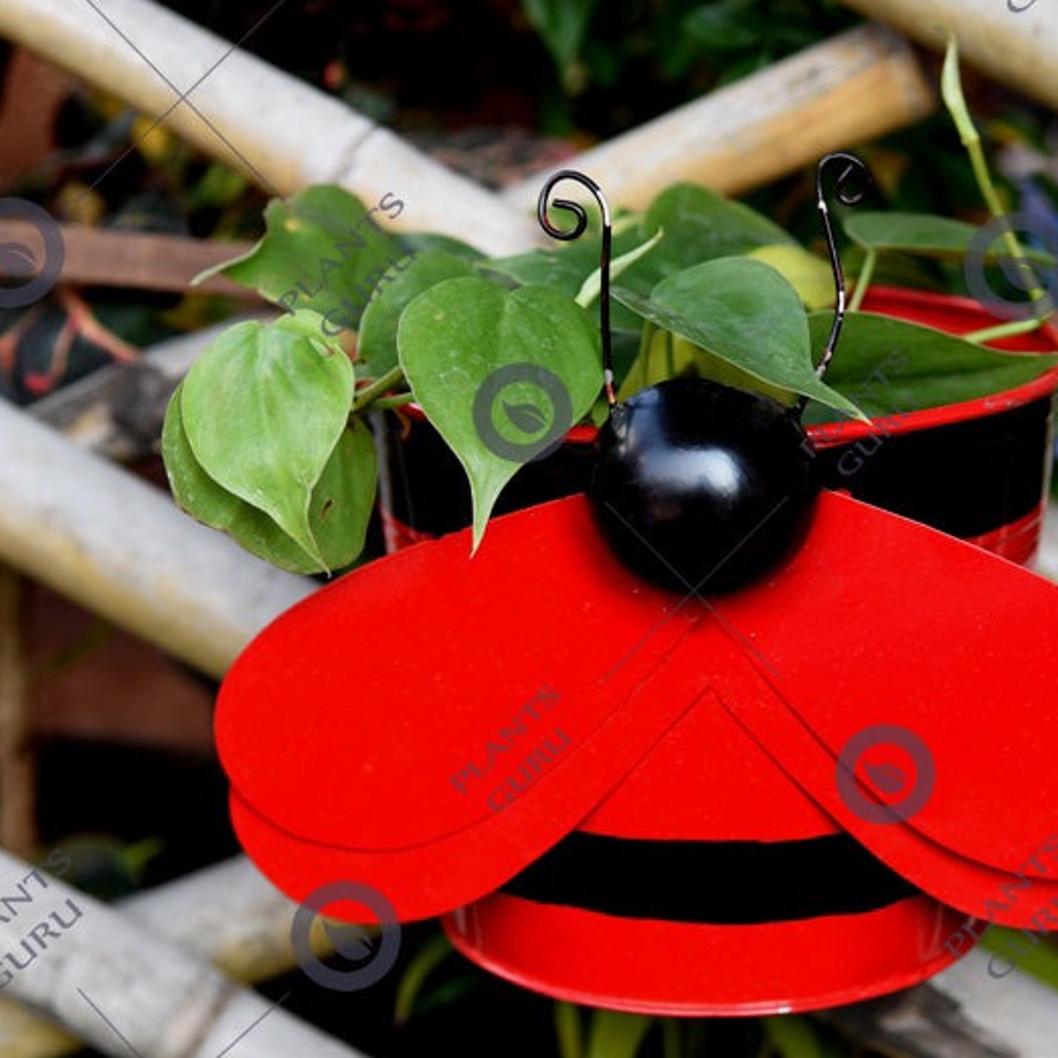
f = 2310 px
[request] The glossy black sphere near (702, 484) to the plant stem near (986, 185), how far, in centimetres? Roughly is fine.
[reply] about 18 centimetres
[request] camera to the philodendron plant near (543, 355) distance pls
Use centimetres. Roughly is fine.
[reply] about 51 centimetres
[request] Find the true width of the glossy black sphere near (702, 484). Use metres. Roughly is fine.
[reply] about 0.05 metres
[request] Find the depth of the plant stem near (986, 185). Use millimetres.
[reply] about 636 millimetres
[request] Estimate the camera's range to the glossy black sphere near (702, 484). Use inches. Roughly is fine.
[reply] about 19 inches
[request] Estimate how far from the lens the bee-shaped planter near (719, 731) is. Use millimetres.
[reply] about 529 millimetres
